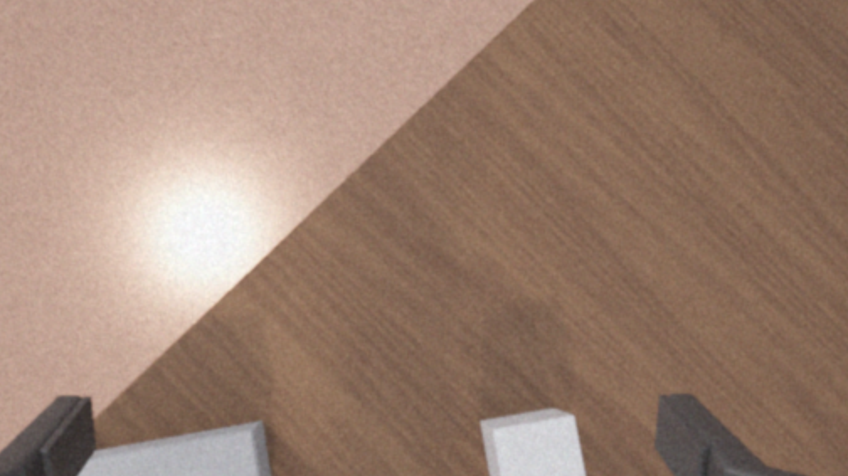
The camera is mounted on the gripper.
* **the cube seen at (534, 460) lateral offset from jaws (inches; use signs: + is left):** -3.3
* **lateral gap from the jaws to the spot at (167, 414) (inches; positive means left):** 4.8
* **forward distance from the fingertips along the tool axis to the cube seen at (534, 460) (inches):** 9.9
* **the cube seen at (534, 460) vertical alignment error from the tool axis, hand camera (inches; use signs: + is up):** -5.9
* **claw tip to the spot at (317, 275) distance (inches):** 13.3
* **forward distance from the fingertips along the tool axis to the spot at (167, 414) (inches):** 11.7
